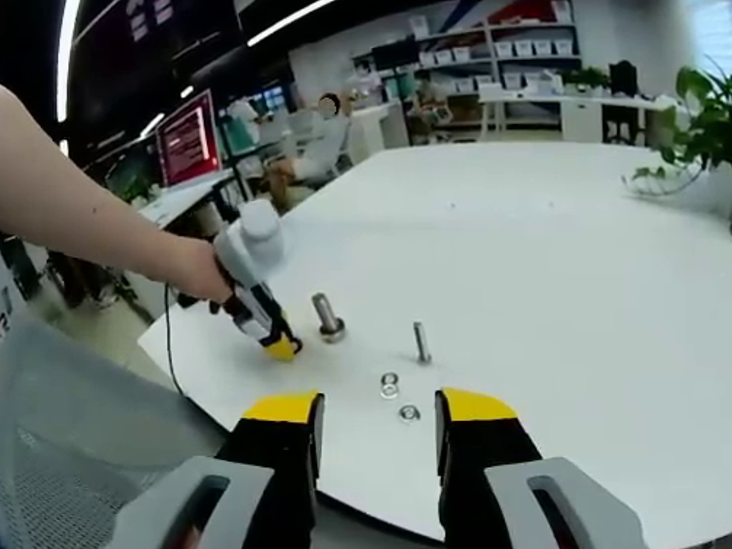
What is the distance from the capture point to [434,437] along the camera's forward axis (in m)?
0.258

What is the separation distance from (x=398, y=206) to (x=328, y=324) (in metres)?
0.419

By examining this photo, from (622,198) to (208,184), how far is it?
1.025 meters

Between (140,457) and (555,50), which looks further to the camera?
(555,50)

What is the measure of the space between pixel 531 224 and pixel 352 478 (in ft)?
1.642

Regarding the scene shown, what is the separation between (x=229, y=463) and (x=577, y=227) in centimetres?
59.3

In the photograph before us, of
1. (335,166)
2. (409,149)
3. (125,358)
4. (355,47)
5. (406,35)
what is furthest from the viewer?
(355,47)

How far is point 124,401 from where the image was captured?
0.274 m

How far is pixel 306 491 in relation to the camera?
59 mm

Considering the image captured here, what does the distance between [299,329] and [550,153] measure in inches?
36.11

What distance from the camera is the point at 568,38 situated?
9.321 ft

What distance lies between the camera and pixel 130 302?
102.31 inches

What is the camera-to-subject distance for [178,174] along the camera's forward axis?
810mm

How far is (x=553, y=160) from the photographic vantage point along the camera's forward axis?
2.466 feet

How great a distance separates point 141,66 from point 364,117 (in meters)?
3.316

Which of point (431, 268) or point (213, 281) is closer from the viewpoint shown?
point (213, 281)

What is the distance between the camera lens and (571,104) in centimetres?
198.4

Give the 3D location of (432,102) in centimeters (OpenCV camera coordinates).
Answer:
(93.7, -237.5, 373.6)

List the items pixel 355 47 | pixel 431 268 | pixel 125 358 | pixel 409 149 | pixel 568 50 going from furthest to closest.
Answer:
pixel 355 47
pixel 568 50
pixel 125 358
pixel 409 149
pixel 431 268

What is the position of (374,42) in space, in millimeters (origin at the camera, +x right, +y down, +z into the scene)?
(158, -4101, 4351)

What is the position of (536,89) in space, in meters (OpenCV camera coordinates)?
(1.710, -1.817, 2.318)

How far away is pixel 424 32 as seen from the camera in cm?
401.4
